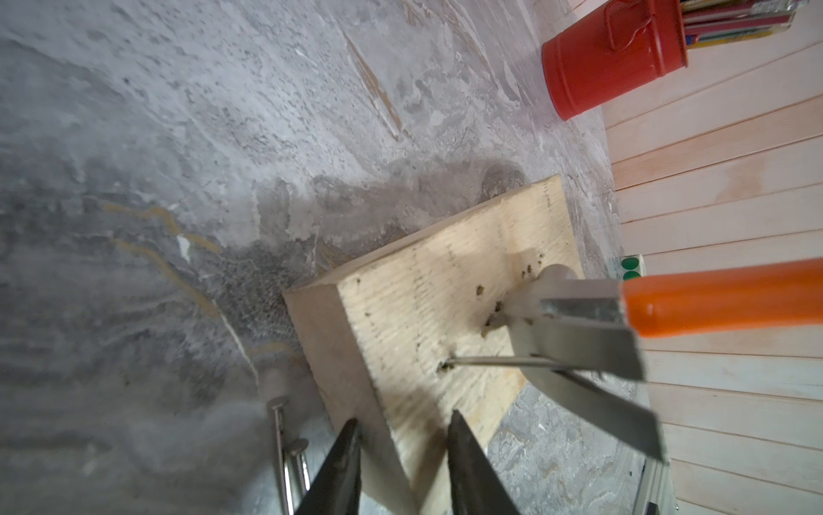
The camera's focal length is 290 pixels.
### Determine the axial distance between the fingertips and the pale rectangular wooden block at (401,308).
Along the gripper's pointing direction, the pale rectangular wooden block at (401,308) lies ahead of the fingertips by 11 mm.

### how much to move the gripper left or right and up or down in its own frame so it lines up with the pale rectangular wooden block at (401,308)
To line the gripper up with the pale rectangular wooden block at (401,308) in its own frame, it should move 1 mm to the left and 36 mm up.

